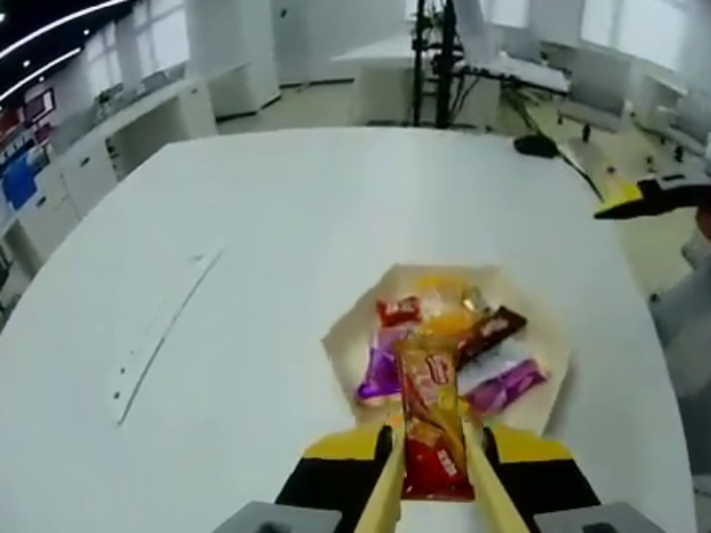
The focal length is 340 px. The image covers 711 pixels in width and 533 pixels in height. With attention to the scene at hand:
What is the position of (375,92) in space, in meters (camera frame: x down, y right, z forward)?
(-1.221, 0.086, 2.157)

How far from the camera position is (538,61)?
3.059m

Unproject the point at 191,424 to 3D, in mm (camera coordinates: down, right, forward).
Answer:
(147, -169, 277)

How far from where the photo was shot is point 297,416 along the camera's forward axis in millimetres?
274

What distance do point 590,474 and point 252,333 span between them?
0.351m

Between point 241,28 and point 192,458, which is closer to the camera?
point 192,458

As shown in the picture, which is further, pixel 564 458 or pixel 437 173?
pixel 437 173

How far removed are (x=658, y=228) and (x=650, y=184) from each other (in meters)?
2.046

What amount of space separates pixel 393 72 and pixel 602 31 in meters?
3.283

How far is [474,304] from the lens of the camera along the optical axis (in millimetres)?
316

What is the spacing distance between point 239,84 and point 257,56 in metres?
0.410

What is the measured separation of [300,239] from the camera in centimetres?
46.1

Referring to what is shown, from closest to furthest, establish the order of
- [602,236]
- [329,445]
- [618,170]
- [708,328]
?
1. [329,445]
2. [708,328]
3. [602,236]
4. [618,170]

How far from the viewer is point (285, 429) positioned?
0.873 feet

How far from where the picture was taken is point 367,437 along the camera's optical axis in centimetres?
9.5

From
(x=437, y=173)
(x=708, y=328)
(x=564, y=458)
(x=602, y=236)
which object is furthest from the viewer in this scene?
(x=437, y=173)

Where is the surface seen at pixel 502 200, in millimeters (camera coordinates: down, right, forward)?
(-103, 220, 475)

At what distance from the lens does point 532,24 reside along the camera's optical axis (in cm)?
292.3

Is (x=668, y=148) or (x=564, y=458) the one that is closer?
(x=564, y=458)

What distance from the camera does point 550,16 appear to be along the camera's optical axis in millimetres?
2770

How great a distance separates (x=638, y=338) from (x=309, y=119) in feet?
11.391

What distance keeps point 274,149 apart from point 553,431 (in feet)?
2.412

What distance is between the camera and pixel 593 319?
0.963ft
